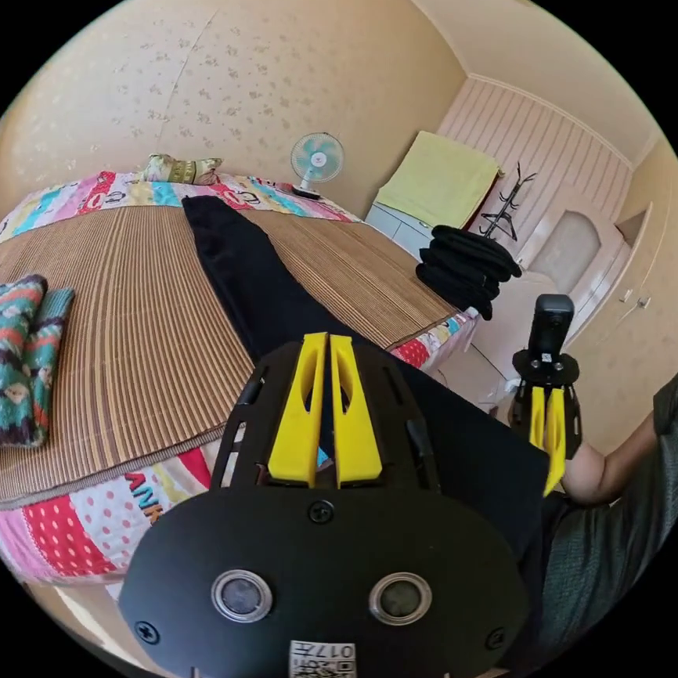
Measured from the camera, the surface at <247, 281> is 43.0 cm away.
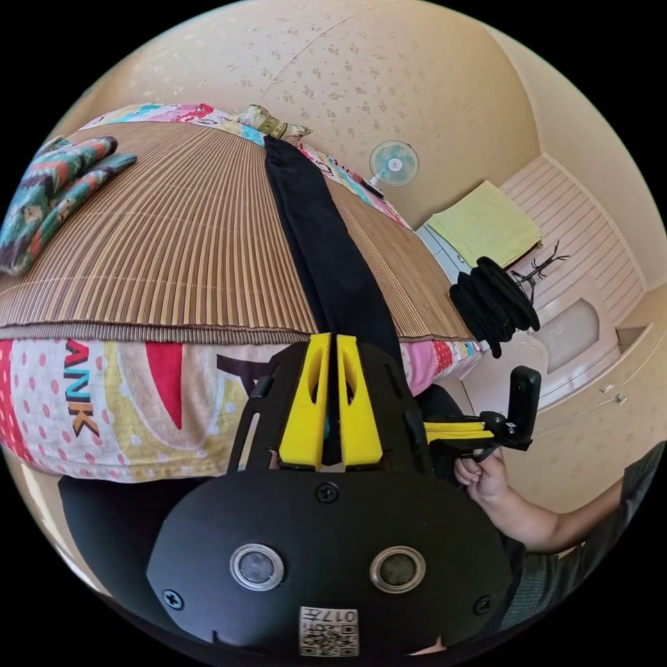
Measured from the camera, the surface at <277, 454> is 6.1 cm away.
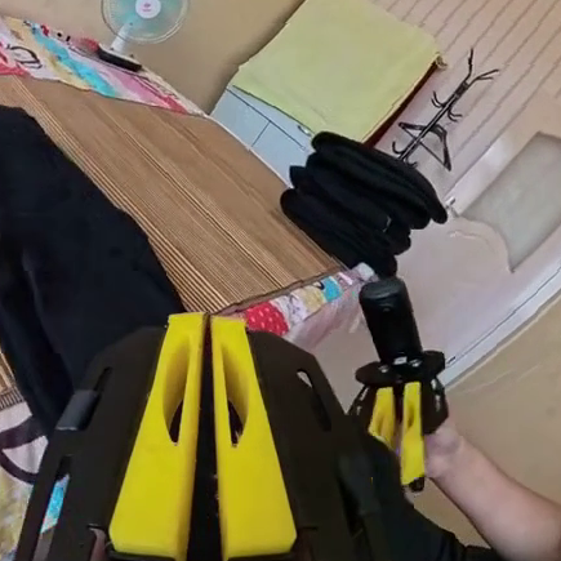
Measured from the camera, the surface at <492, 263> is 197.1 cm away.
